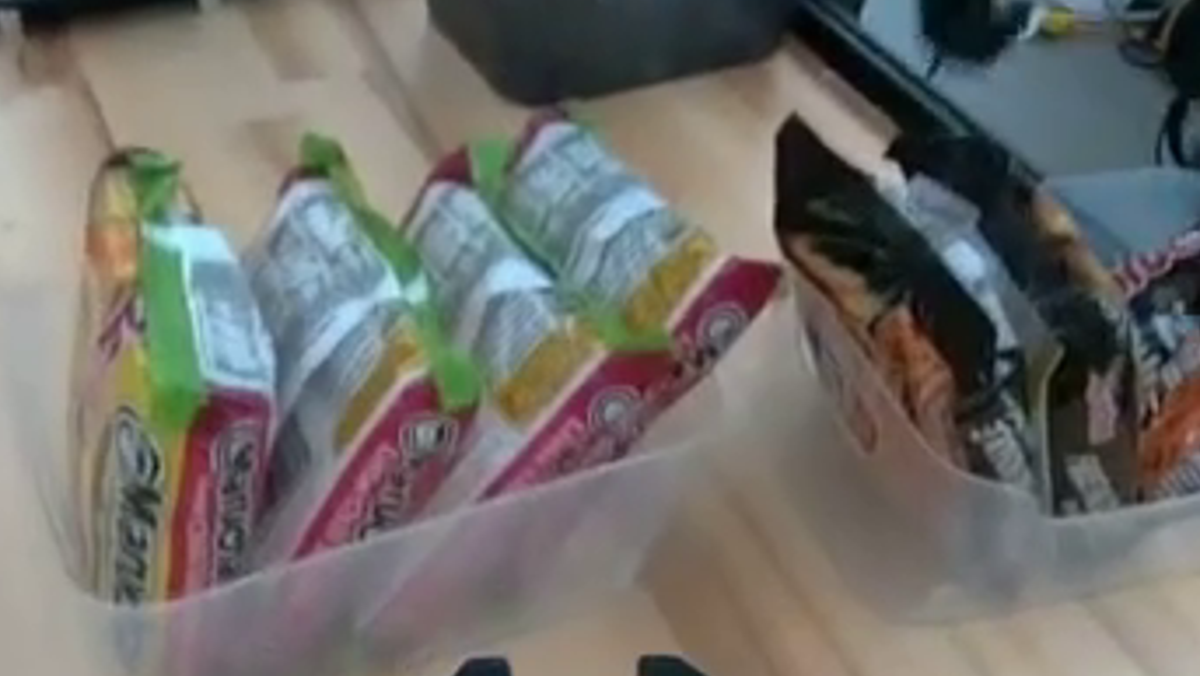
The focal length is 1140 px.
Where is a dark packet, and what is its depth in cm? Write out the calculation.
Location: (862, 253)
Opposite edges: (778, 139), (1035, 471)
Apparent size = sqrt((1035 - 778)^2 + (471 - 139)^2) = 420 px
Physical size: about 12.9 cm
Depth = focal length * physical size / apparent size = 1140 * 12.9 / 420 = 35.0 cm
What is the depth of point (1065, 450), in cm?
33.2
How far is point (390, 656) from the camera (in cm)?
35.3
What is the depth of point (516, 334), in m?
0.32
